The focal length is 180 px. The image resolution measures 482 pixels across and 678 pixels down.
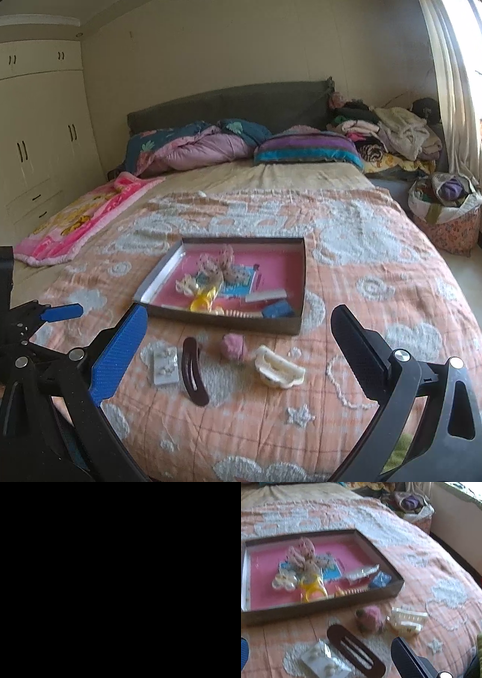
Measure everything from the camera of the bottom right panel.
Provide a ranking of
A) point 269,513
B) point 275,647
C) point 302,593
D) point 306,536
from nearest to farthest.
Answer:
1. point 275,647
2. point 302,593
3. point 306,536
4. point 269,513

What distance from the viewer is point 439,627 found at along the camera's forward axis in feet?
1.074

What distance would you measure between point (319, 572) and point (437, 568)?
352mm

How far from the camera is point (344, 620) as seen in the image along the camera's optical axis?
11.33 inches

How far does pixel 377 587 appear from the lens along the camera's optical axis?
0.332 m

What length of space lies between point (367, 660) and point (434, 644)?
0.477 ft

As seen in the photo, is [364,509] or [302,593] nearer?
[302,593]

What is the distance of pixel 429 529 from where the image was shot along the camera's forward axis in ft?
6.118

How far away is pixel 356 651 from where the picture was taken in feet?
0.773

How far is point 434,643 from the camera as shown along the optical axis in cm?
29.6

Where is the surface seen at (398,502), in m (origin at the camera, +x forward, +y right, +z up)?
(1.538, 0.378, 0.729)

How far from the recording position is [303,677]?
0.200 metres

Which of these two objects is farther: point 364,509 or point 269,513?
point 364,509

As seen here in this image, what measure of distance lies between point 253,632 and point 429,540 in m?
0.630

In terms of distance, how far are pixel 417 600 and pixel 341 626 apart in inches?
7.49

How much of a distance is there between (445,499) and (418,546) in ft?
4.750

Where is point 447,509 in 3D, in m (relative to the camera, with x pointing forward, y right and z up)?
(1.594, 0.943, 0.732)

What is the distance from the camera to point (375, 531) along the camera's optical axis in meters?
0.588

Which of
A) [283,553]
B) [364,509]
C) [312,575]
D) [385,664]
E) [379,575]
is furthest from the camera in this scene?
[364,509]

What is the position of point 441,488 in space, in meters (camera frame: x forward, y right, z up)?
(1.561, 0.912, 0.955)

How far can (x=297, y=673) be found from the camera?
0.202m

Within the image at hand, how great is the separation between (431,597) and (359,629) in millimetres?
204

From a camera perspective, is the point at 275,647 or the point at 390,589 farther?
the point at 390,589
